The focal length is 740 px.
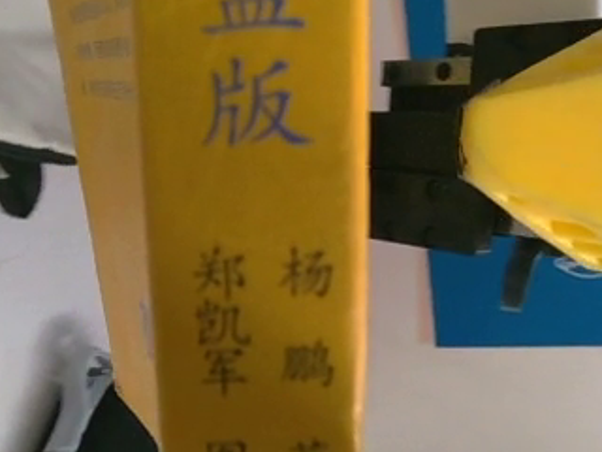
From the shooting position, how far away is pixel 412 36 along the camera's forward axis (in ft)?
2.375

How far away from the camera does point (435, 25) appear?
2.349 ft

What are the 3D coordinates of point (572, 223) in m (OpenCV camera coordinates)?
(0.051, -0.001, 0.142)

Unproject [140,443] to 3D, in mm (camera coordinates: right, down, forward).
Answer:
(-90, 121, 408)

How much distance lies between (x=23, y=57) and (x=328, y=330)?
363 millimetres

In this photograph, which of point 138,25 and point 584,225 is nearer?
point 138,25

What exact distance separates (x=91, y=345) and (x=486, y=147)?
34.1 centimetres

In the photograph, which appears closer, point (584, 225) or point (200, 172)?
point (200, 172)

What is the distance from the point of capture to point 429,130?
0.241m

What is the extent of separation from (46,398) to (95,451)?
0.042m

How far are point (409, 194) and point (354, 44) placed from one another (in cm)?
19.9

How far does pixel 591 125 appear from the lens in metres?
0.136

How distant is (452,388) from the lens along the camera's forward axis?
2.530 feet

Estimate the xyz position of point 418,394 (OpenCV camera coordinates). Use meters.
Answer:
(0.122, 0.177, 0.785)

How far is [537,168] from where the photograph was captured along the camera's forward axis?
0.138 m

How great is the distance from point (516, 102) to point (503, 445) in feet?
2.275

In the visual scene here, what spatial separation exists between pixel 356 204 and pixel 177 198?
1.2 centimetres

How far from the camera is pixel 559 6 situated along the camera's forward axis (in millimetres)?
221

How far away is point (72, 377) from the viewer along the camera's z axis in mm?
388

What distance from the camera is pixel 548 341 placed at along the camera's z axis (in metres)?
0.731
